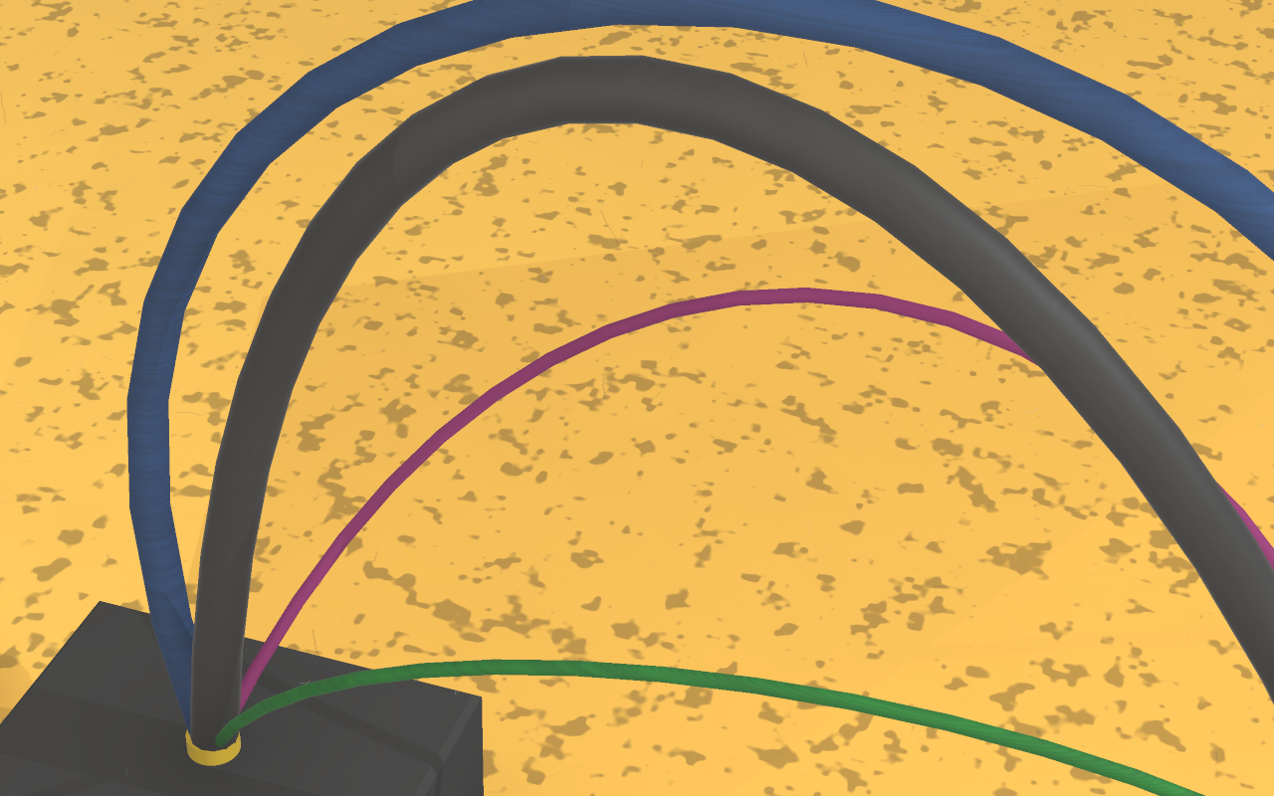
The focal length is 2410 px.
Query: How much is the distance from the spot at (x=560, y=425) to the spot at (x=465, y=416) in cm? No need to be exact. Digits only.
Result: 23
Query: What is the Euclidean distance between the spot at (x=484, y=188) and the spot at (x=813, y=500) in cm? No need to be exact. Digits only.
Result: 24
Query: The spot at (x=1157, y=472) is less than 20 cm from camera, true? Return a boolean.
Result: false
